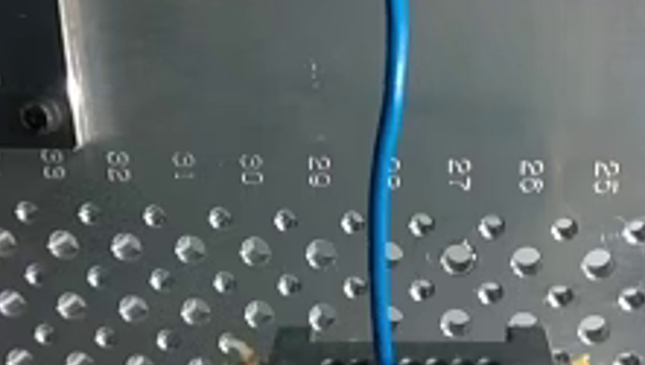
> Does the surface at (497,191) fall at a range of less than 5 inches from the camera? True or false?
False
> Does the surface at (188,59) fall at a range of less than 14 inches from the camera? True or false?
True
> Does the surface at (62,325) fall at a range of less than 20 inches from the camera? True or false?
True
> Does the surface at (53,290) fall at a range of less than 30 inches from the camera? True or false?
True
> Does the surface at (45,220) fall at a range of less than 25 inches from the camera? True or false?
True
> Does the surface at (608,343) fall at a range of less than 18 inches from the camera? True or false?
True
